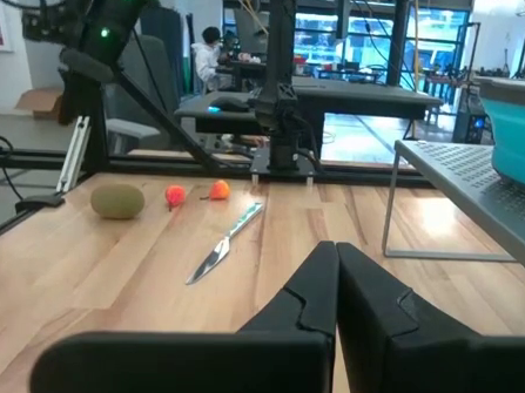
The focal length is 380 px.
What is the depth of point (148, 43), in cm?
182.8
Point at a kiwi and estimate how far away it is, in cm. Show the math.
Pixel: (118, 198)
Endpoints: (117, 183), (117, 219)
Size in pixels = 219 − 183 = 36 px
Actual size ≈ 5.2 cm
Depth = focal length × actual size / size in pixels = 380 × 5.2 / 36 = 54.9 cm
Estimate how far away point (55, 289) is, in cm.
39.2
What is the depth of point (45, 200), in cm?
58.2
